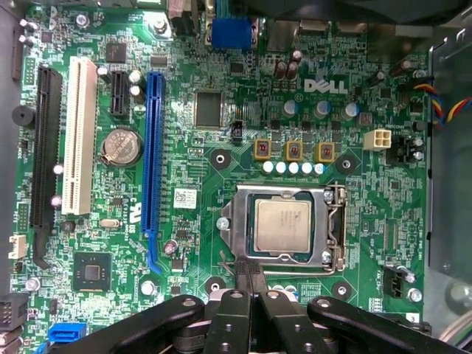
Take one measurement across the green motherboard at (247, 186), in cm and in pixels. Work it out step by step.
True size: about 24.8 cm
Endpoints: (17, 178), (426, 193)
Size in pixels = sqrt((426 - 17)^2 + (193 - 178)^2) = 409 px
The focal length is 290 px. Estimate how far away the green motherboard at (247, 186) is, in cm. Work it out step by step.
Distance = focal length * true size / size in pixels = 290 * 24.8 / 409 = 17.6 cm
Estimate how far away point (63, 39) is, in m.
0.176
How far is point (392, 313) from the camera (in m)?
0.174
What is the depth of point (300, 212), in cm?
17.0
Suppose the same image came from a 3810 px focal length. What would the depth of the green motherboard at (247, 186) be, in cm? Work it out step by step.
Distance = focal length * true size / size in pixels = 3810 * 24.8 / 409 = 231.0 cm
